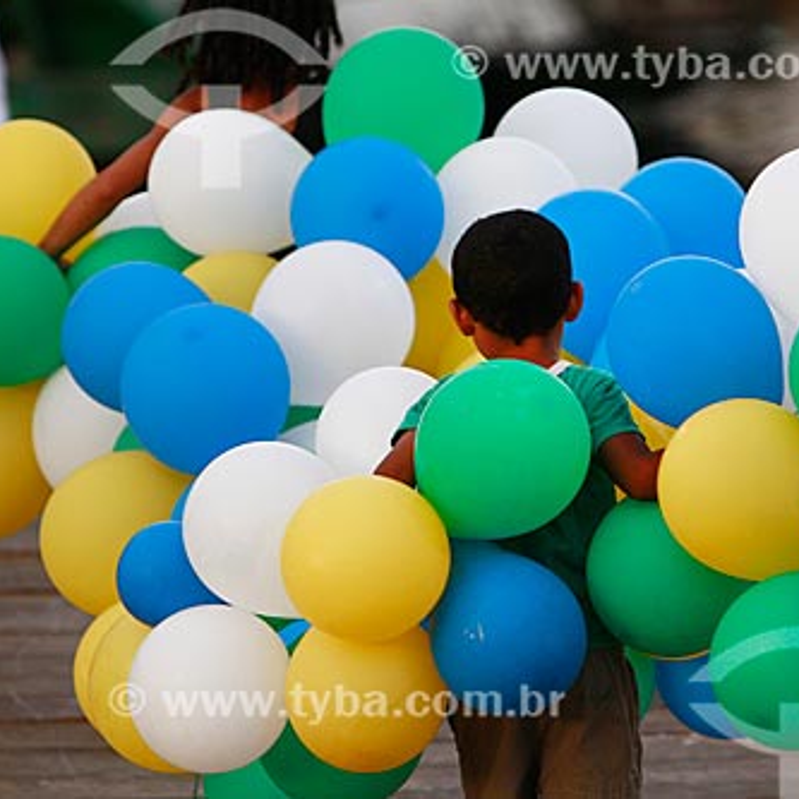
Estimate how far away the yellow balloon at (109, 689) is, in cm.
550.0
